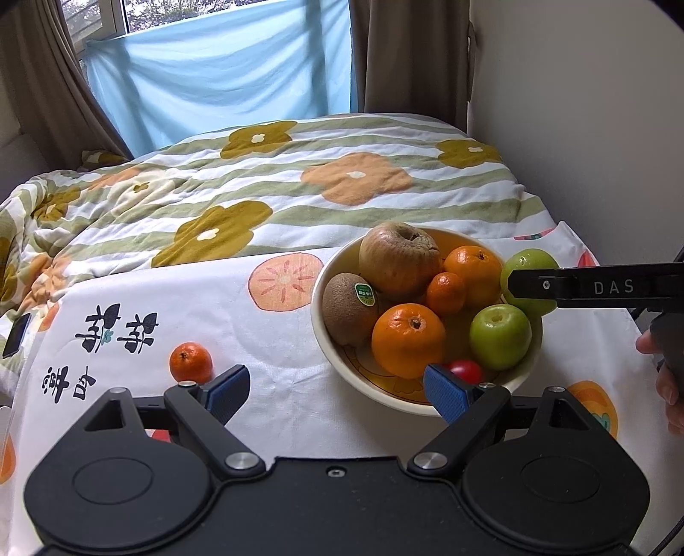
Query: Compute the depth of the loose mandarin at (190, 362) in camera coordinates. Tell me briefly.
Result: Close to 23.6 cm.
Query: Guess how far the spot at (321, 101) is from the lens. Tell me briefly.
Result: About 132.5 cm from the camera.
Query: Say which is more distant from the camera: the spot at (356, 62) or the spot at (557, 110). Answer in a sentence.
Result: I think the spot at (356, 62).
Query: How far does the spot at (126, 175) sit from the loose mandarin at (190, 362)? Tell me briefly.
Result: Just about 105.3 cm.
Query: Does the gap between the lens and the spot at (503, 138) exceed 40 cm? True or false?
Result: True
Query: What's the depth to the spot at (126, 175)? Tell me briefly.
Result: Approximately 90.9 cm.
